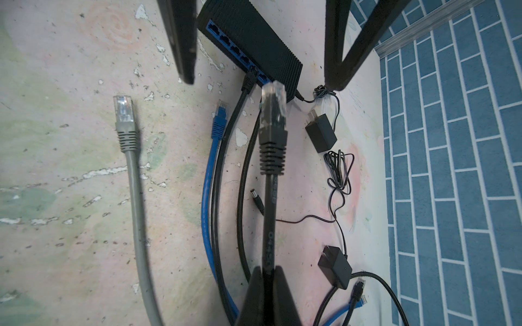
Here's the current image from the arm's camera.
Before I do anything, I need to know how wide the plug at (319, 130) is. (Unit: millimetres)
It measures about 39 mm.
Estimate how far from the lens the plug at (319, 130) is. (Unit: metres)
Its depth is about 0.297 m.
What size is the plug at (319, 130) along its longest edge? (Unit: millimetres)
I make the plug at (319, 130) about 69 mm.
